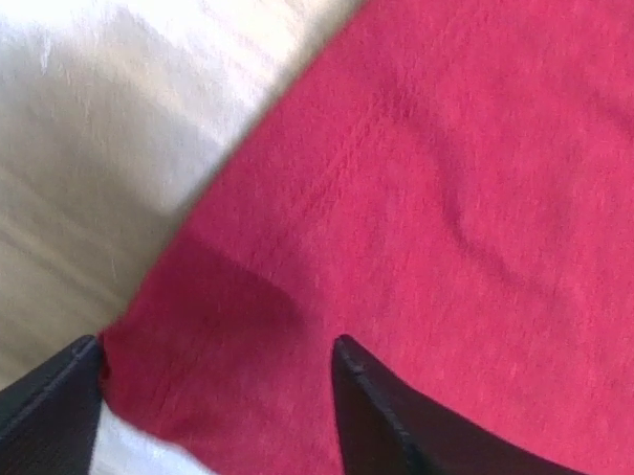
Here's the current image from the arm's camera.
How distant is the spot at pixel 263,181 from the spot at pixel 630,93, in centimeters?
9.6 cm.
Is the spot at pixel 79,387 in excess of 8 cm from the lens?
Yes.
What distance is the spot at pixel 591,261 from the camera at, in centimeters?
19.0 cm.
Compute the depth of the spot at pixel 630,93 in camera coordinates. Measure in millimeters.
180 mm.
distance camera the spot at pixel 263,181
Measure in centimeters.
15.2 cm.
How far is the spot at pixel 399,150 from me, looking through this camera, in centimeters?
16.2 cm.
